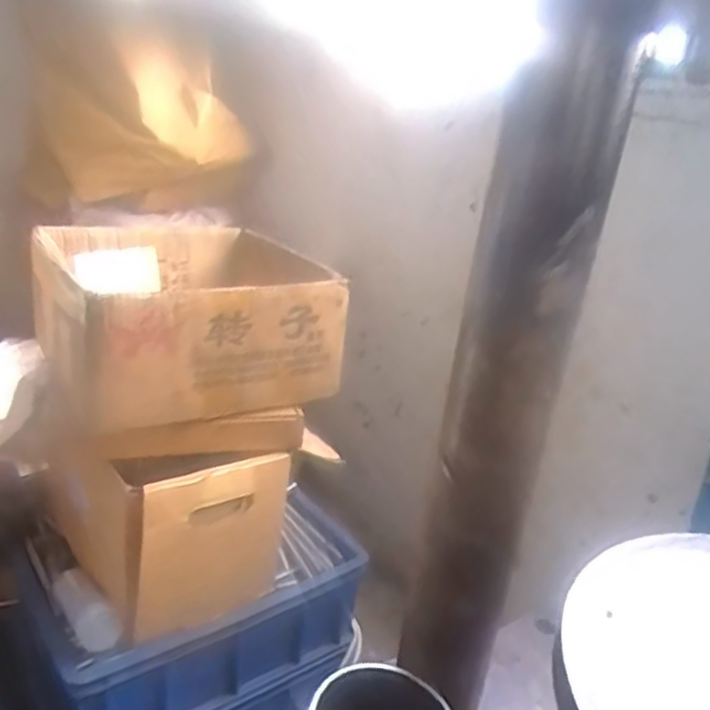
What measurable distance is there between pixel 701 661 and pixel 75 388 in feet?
1.790

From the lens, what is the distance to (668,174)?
838mm

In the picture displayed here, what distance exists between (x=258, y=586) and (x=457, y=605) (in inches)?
15.36

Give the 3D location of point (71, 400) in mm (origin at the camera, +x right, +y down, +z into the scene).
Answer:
(-269, 43, 639)

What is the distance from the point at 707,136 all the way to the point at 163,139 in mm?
859

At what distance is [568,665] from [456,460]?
12.8 cm

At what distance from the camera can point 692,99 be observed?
2.768 feet

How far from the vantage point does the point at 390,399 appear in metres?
1.273

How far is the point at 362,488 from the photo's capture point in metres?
1.291

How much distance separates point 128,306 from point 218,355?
10.2cm

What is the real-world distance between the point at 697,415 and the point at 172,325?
65.9 cm

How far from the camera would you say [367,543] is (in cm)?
130.3

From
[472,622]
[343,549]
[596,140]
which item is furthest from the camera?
[343,549]

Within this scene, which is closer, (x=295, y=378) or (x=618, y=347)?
(x=295, y=378)

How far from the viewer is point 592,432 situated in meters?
0.960

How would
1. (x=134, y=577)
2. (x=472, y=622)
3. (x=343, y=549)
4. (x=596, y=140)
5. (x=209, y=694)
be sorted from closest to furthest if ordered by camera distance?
1. (x=596, y=140)
2. (x=472, y=622)
3. (x=134, y=577)
4. (x=209, y=694)
5. (x=343, y=549)

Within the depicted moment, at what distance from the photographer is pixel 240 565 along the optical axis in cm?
73.9

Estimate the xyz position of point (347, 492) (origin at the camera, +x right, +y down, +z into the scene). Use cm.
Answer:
(-1.5, 26.4, 129.1)

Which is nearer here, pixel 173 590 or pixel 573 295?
pixel 573 295

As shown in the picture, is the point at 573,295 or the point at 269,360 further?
the point at 269,360

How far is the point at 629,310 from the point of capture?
0.913 meters

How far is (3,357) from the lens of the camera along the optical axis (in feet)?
4.173

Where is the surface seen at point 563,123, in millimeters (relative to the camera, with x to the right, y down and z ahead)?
(104, -116, 339)
